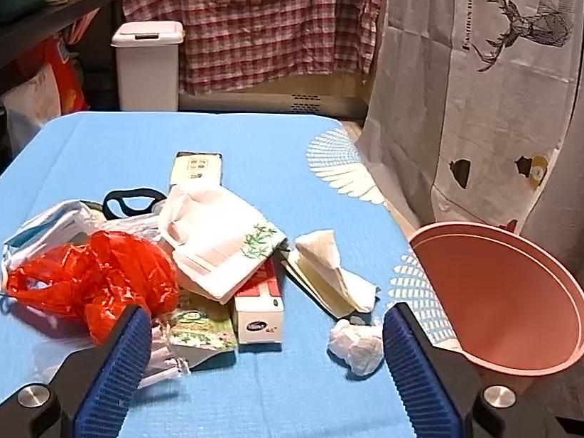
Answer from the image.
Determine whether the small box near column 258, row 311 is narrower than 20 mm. Nope.
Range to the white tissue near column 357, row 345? About 282 mm.
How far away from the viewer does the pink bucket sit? About 516 mm.
